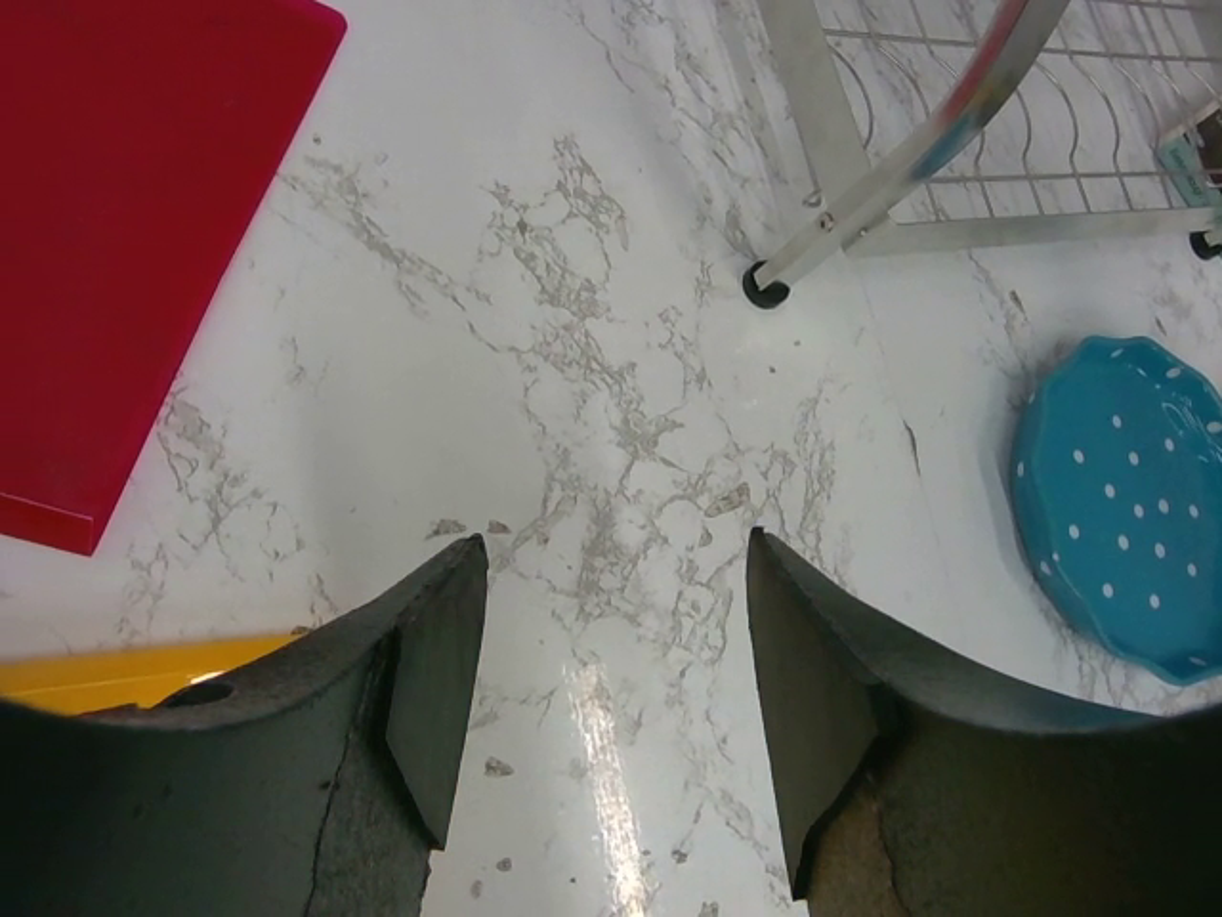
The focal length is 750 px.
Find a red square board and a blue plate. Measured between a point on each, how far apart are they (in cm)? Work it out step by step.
Red square board: pixel (155, 113), depth ≈ 28.3 cm
Blue plate: pixel (1117, 444), depth ≈ 42.8 cm
Offset across the image ≈ 48.1 cm
Depth offset = 42.8 − 28.3 = 14.5 cm
Straight-line distance = √(offset across the image² + depth offset²) = √(48.1² + 14.5²) = 50.2 cm
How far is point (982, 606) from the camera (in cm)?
37.7
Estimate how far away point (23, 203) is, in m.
0.259
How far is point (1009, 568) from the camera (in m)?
0.390
